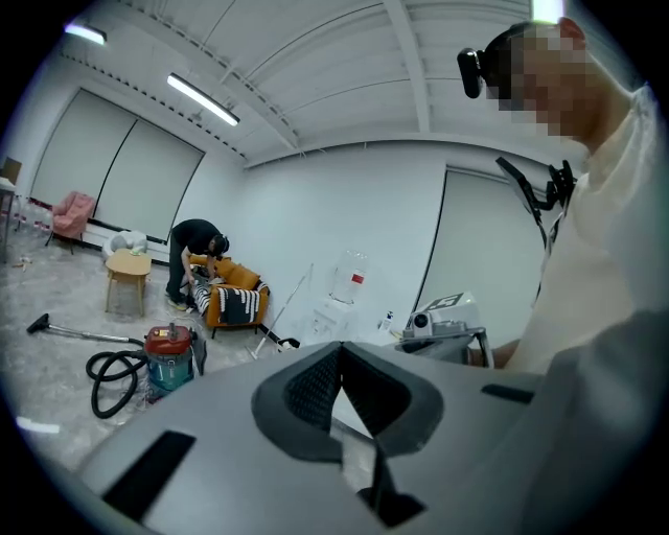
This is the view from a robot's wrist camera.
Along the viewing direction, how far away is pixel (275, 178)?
98.3 in
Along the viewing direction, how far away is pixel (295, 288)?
65.1 in
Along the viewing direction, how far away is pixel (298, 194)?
82.2 in
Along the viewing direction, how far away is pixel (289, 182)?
89.1 in
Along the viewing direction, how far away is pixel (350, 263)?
50.3 in
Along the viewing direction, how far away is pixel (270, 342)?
69.8 in
